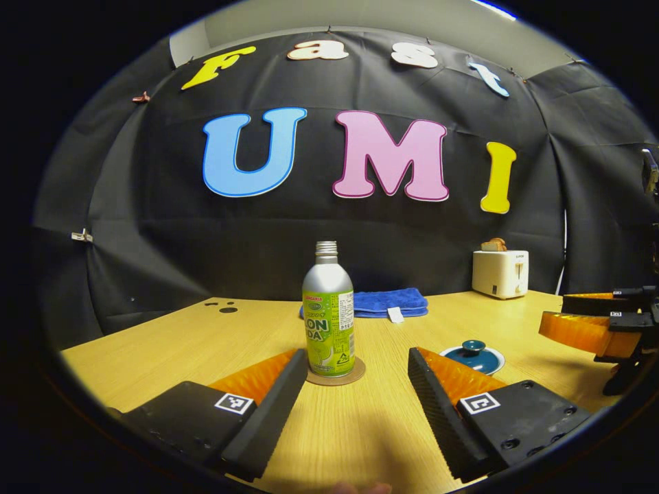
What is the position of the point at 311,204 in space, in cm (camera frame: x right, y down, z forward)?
(-5.0, -12.9, 57.5)

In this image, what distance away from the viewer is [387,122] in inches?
21.97

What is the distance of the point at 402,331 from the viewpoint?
0.39 m

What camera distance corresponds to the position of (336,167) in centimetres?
56.7

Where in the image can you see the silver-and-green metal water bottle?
(328, 316)

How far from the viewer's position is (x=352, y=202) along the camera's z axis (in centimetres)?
58.2

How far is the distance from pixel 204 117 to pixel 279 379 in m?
0.86

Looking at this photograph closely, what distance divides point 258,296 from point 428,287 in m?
0.51

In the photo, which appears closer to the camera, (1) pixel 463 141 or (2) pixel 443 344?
(2) pixel 443 344

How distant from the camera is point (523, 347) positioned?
0.21 m

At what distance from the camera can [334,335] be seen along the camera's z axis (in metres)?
0.23

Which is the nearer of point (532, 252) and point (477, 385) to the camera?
point (477, 385)

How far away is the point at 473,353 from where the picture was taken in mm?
172

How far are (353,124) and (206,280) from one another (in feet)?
2.27

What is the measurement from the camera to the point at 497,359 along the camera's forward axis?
148mm

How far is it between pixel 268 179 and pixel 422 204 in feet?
1.45

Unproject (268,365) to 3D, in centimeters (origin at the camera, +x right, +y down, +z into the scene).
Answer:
(-3.8, 7.8, 10.9)

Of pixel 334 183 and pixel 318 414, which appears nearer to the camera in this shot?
pixel 318 414
